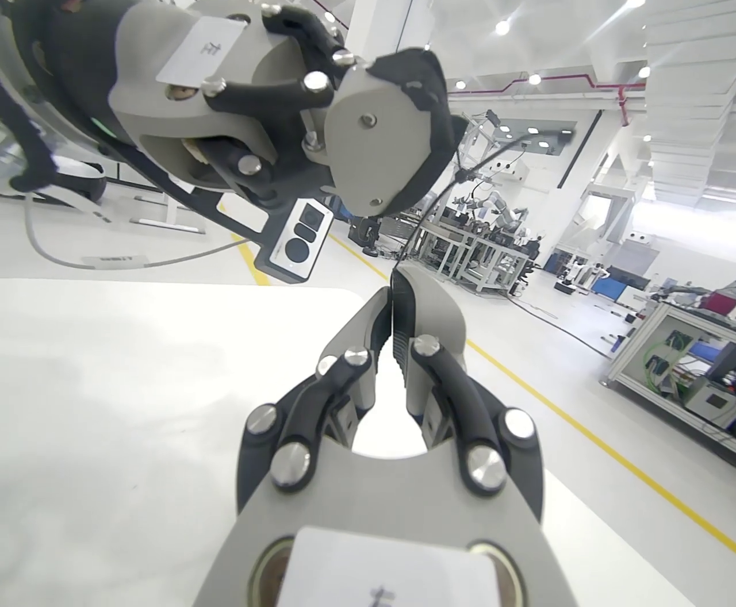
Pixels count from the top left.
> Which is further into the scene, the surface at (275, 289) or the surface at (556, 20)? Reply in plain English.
That would be the surface at (556, 20).
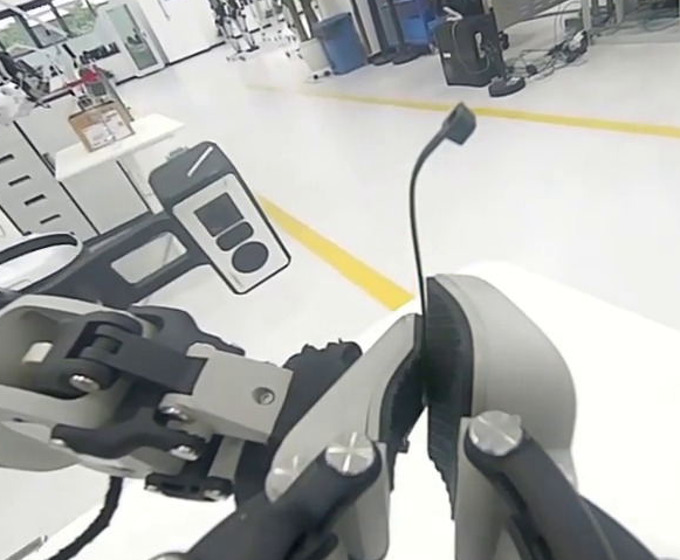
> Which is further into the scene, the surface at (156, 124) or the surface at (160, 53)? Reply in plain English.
That would be the surface at (160, 53).
